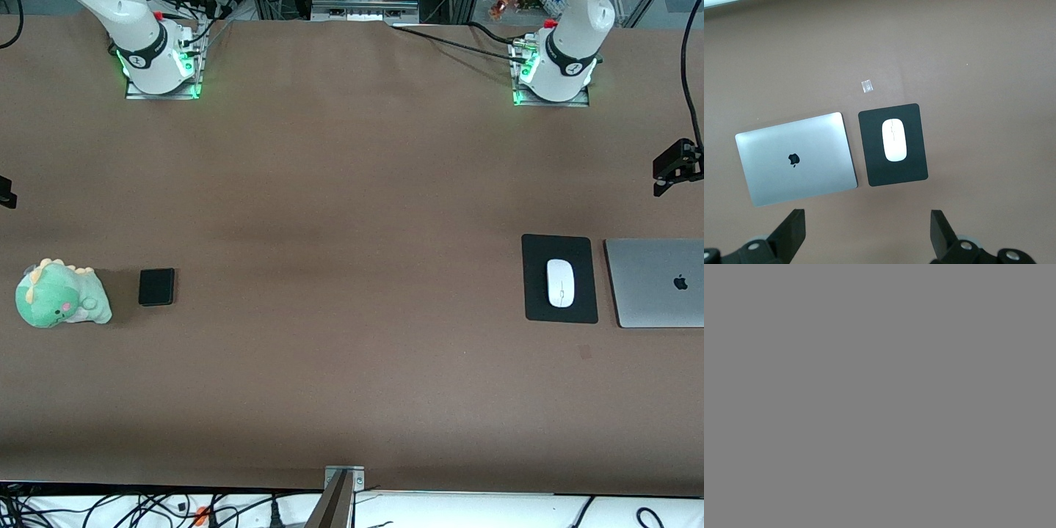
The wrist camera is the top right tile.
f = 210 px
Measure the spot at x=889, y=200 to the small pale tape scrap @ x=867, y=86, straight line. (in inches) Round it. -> Around 12 in
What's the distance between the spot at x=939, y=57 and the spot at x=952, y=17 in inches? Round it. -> Around 4 in
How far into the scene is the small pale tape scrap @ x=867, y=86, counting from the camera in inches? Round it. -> Around 22 in
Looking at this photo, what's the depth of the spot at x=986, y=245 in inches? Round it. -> Around 23 in
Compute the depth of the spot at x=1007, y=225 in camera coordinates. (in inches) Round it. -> Around 23 in
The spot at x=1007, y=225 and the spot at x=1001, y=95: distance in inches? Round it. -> Around 14 in
